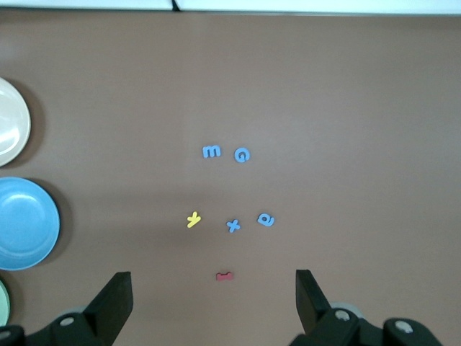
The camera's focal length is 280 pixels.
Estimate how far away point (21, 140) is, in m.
0.583
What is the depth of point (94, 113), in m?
0.603
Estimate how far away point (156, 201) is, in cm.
61.1
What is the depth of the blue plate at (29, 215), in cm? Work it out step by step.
Physical size ≈ 18.3 cm
Opposite edges: (29, 181), (29, 267)
Size in pixels = 267 - 181 = 86 px
Distance = focal length * physical size / size in pixels = 280 * 18.3 / 86 = 59.6 cm
